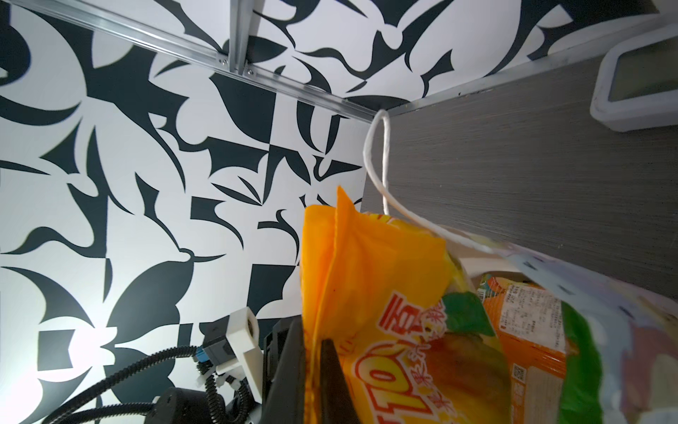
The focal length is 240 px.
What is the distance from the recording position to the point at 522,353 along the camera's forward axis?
21.2 cm

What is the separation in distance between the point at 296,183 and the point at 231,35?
1.194 feet

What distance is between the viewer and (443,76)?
1.508 feet

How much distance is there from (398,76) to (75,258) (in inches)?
31.60

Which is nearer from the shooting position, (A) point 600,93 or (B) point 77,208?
(A) point 600,93

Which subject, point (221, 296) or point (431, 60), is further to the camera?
point (221, 296)

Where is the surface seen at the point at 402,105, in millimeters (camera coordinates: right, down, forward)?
(203, -266, 626)

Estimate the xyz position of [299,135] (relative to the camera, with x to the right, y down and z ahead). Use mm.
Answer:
(-73, -208, 681)

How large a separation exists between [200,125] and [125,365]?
60.1cm

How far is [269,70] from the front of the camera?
1.934ft

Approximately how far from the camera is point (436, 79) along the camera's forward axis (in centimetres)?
47.3

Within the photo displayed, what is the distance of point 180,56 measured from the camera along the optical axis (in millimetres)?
536

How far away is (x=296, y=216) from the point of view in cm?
71.7

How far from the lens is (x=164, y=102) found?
1.800 ft

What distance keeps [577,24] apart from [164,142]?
0.74 metres

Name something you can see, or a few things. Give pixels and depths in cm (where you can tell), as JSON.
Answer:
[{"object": "green packet", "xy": [579, 366]}, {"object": "orange packet", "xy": [524, 330], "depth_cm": 21.7}, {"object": "cord handle", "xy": [374, 147]}]

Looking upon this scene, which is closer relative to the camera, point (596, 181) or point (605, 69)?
point (605, 69)

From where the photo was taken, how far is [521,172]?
0.34m
